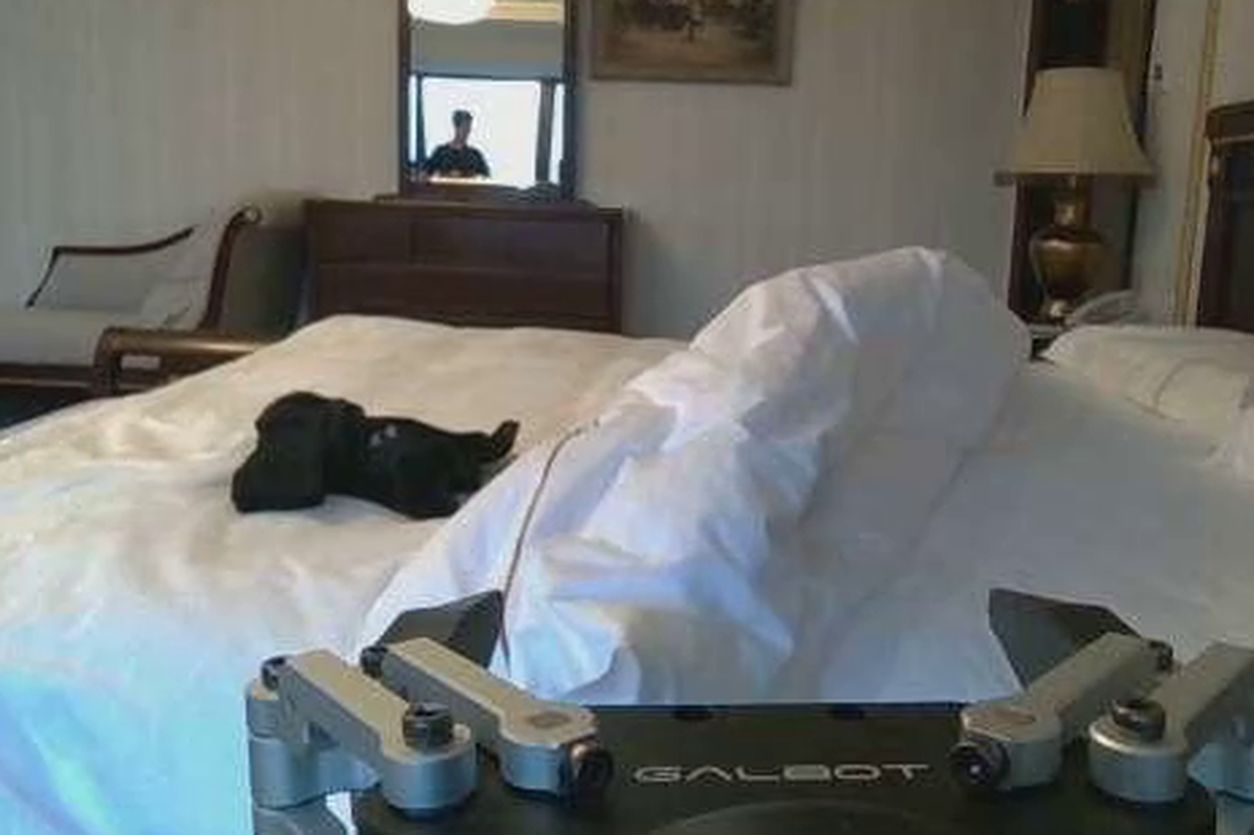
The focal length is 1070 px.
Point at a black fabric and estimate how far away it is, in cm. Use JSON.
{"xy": [322, 447], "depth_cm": 108.8}
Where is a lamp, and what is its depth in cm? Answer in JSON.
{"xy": [1079, 136], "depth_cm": 289.1}
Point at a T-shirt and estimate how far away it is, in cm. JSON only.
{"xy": [449, 158], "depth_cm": 427.7}
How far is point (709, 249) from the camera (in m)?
4.357
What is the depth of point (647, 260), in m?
4.365
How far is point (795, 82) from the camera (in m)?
4.258
